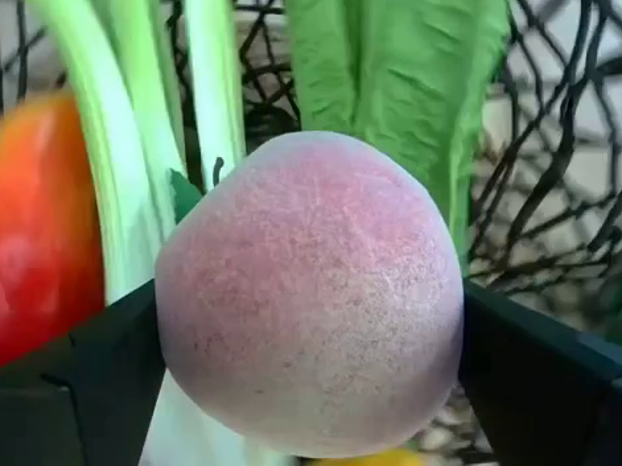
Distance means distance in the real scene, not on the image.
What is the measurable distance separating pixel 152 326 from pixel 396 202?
54 millimetres

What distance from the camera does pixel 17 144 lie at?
0.14 m

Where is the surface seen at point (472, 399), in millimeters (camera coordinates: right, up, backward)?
(34, -36, -95)

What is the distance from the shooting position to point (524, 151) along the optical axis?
0.26 m

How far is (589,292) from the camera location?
0.23m

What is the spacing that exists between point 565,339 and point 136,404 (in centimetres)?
7.7

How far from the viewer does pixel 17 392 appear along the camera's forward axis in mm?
52

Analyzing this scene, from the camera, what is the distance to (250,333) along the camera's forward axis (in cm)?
7.9

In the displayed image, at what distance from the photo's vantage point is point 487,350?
8.8 cm

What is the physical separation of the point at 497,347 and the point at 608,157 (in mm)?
240

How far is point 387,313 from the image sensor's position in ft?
0.26

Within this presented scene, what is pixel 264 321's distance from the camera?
79 millimetres

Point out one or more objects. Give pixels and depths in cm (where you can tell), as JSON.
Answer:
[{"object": "leek stalks", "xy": [143, 152]}, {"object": "pink peach", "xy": [311, 292], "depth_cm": 7.8}, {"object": "yellow lemon", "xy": [366, 460]}, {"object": "green leaf", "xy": [398, 73]}]

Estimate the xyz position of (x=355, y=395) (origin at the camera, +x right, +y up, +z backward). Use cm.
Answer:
(0.8, -3.1, -8.2)

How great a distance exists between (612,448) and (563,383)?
0.01m

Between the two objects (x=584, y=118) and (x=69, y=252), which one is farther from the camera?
(x=584, y=118)

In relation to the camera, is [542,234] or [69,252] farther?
[542,234]
